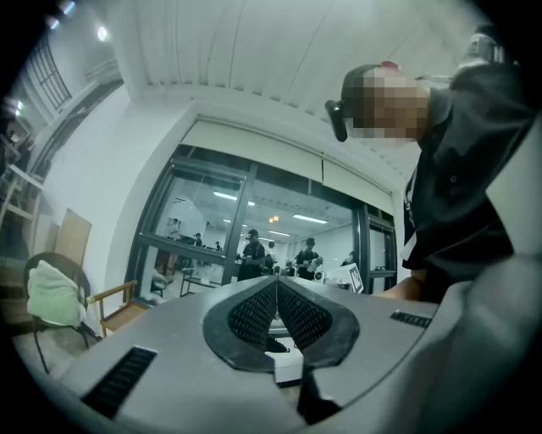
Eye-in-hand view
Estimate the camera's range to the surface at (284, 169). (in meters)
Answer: Approximately 1.353 m.
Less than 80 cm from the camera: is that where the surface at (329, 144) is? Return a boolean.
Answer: False
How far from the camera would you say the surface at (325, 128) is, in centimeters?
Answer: Approximately 143.7 cm.
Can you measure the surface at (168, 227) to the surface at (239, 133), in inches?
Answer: Approximately 52.7 in.
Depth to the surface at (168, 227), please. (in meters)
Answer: Approximately 1.152 m.
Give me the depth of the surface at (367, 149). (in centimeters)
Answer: Approximately 159.2 cm.
